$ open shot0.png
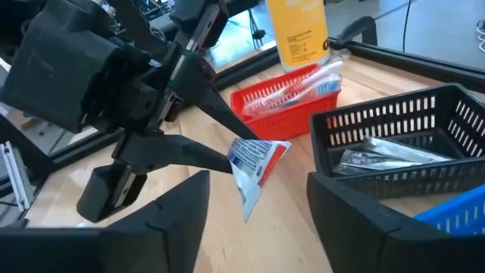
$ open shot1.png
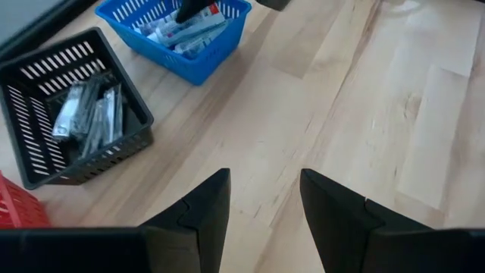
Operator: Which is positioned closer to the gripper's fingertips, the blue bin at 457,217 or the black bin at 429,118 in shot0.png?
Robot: The blue bin
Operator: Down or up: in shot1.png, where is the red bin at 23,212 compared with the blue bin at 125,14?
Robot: Down
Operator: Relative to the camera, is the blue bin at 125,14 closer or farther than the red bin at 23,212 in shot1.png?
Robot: Farther
